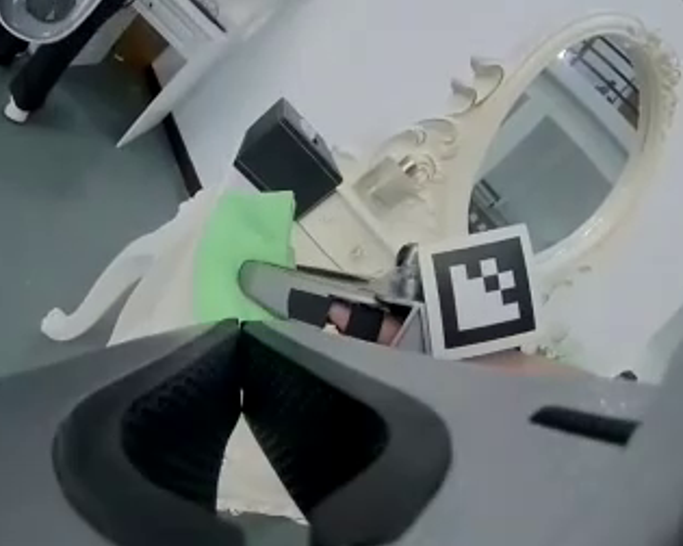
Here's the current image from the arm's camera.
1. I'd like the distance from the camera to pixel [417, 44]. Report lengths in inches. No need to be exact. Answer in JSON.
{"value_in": 51}
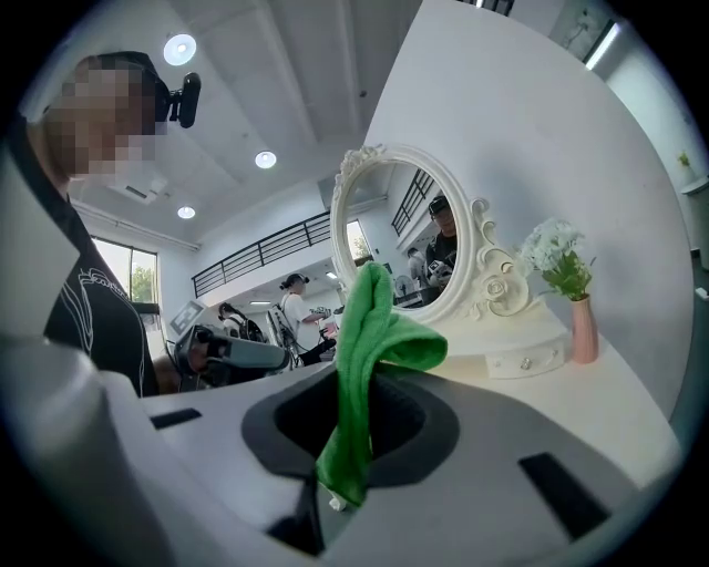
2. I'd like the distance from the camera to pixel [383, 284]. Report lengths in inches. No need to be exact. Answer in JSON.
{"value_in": 4}
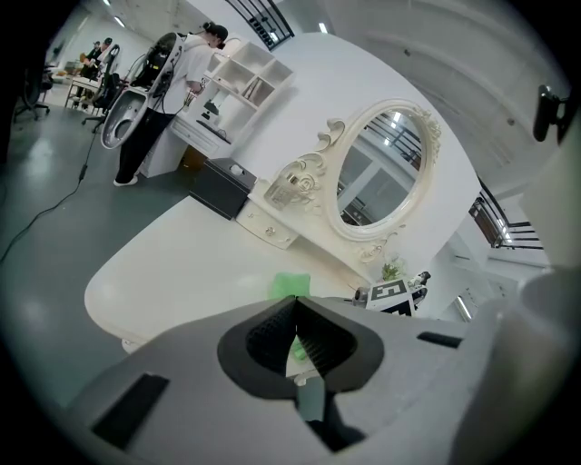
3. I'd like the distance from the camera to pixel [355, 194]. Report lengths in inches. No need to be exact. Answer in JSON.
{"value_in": 118}
